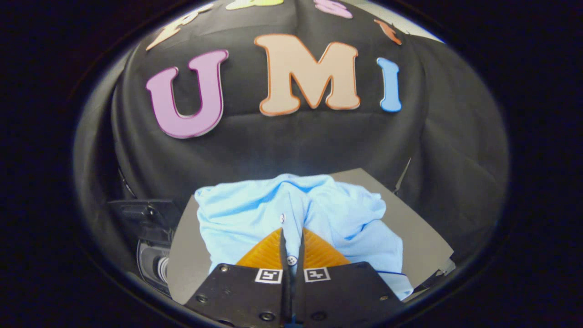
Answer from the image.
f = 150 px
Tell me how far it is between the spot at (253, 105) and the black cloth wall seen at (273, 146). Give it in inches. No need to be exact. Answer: Looks like 6 in.
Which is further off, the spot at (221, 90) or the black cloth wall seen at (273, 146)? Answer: My answer is the black cloth wall seen at (273, 146).
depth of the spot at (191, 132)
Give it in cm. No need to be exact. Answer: That's 34 cm.
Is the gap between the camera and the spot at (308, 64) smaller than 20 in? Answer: Yes.
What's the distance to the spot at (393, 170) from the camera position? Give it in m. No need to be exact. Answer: The spot at (393, 170) sits about 0.69 m away.
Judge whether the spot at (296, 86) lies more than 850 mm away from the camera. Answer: No.
